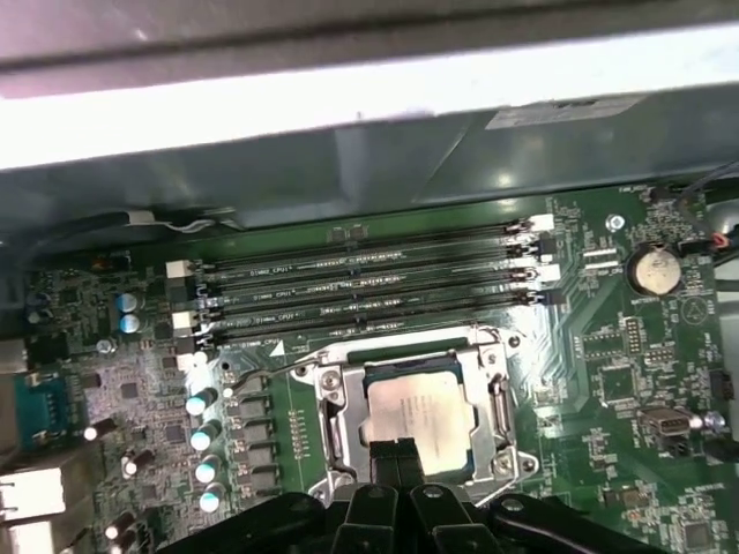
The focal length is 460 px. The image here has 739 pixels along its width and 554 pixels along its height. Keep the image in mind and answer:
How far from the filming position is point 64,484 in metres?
0.170

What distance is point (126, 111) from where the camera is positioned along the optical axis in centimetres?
5.0

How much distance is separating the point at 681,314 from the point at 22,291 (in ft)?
0.881

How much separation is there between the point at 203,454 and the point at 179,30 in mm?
188

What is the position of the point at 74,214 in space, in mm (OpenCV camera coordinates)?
(-88, -20, 136)

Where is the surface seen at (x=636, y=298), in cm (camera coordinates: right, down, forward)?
(12.1, 0.7, 20.4)

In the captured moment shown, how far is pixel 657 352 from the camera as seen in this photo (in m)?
0.205

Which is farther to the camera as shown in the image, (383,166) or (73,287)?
(73,287)

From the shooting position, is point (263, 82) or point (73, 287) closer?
point (263, 82)

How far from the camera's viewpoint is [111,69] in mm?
49

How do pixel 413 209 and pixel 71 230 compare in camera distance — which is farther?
pixel 413 209

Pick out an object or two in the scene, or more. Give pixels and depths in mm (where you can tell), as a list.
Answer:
- thin silvery wire rod (260,372)
- green circuit board (601,369): 204 mm

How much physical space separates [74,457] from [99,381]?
3.2cm

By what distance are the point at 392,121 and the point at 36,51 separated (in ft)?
0.127

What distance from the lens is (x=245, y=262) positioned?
7.71 inches

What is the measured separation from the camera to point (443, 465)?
0.194m

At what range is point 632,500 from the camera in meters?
0.205

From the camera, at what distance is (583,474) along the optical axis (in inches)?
8.04
